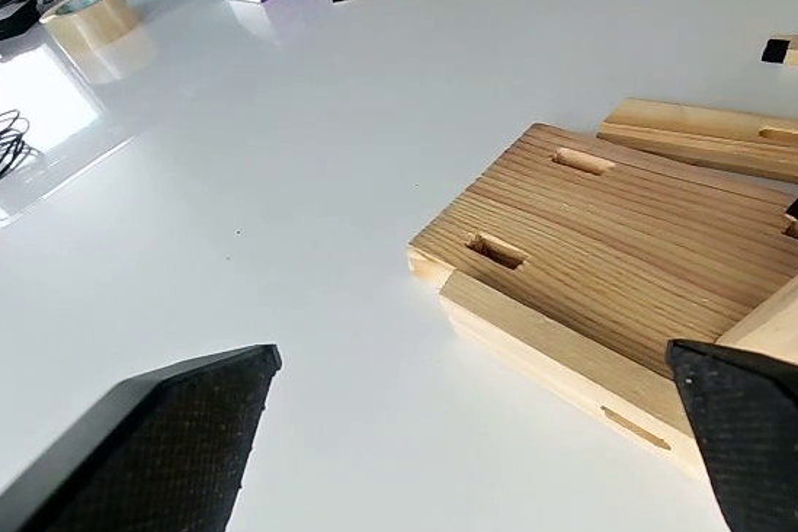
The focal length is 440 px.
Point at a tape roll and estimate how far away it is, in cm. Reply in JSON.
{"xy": [86, 21], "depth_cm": 59.4}
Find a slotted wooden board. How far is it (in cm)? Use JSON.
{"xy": [638, 249], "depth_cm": 23.3}
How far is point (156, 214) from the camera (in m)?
0.38
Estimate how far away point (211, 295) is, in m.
0.31
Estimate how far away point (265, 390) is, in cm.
9.5
